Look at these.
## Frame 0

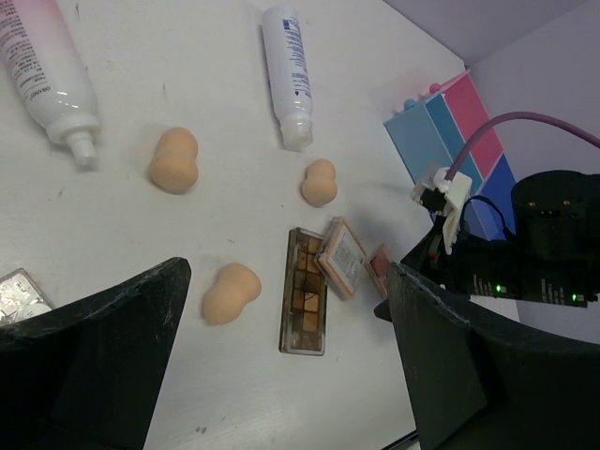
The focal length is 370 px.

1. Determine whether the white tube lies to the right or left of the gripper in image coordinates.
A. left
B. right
A
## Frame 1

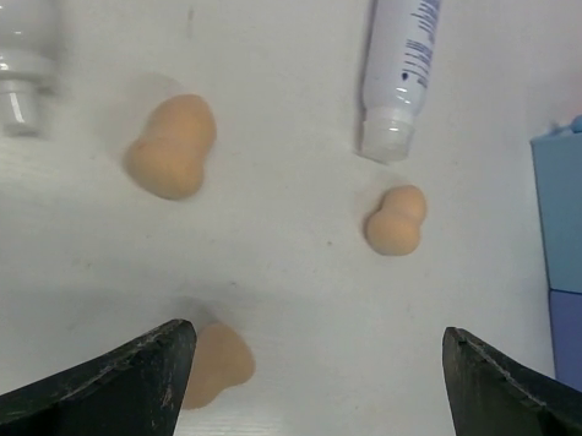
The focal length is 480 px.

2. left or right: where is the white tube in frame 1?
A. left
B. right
B
